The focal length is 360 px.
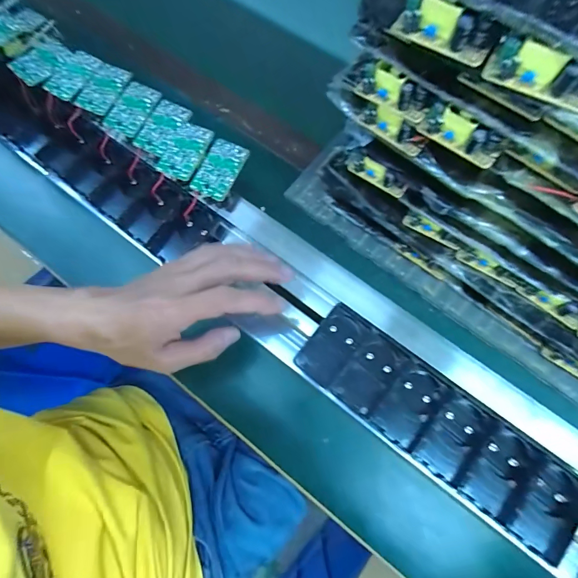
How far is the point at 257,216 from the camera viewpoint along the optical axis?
0.382 m

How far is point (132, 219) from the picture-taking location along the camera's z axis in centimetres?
37.6

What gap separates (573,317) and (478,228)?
132 millimetres

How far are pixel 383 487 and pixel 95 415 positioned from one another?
36.0 centimetres

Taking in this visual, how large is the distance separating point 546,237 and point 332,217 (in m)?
0.217

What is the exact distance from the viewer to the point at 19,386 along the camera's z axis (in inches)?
21.30

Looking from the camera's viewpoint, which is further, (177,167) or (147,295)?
(177,167)

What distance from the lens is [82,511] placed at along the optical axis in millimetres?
351

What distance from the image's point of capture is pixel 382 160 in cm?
35.7

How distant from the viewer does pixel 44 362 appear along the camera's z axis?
581mm

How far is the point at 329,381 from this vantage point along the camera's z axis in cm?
32.1

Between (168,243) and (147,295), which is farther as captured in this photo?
(168,243)

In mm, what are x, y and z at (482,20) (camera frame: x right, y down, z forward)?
(118, -164, 219)

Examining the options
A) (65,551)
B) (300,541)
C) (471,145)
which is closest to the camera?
(471,145)

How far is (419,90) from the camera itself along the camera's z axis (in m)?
0.279

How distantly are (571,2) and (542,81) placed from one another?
0.127ft

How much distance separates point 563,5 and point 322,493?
43.8 centimetres

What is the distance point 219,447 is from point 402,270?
343 millimetres

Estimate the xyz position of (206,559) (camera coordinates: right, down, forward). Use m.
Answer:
(-0.101, 0.331, 0.439)

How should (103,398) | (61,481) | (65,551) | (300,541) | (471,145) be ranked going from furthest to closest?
(300,541) > (103,398) > (61,481) > (65,551) > (471,145)

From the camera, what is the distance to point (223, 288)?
0.879ft

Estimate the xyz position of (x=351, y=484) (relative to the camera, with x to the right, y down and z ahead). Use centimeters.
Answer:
(6.6, 20.6, 37.6)

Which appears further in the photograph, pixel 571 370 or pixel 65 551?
pixel 571 370
